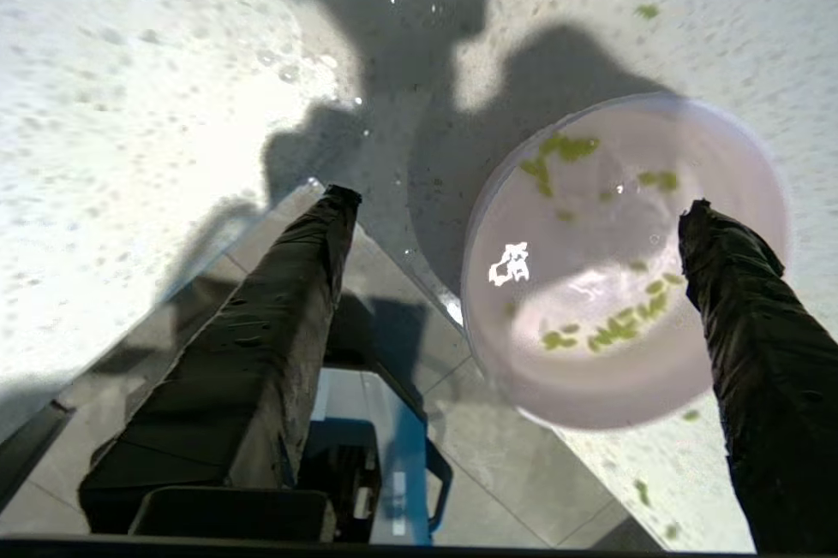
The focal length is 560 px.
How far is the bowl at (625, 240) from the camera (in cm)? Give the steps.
Physical size ~ 13.2 cm
Edges: (522, 411), (707, 106)
Apparent size = sqrt((707 - 522)**2 + (411 - 106)**2) = 357 px
Distance from the camera = focal length * physical size / apparent size = 560 * 13.2 / 357 = 20.7 cm
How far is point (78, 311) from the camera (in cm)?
19.4
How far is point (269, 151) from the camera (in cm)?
19.6
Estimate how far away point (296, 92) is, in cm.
19.2
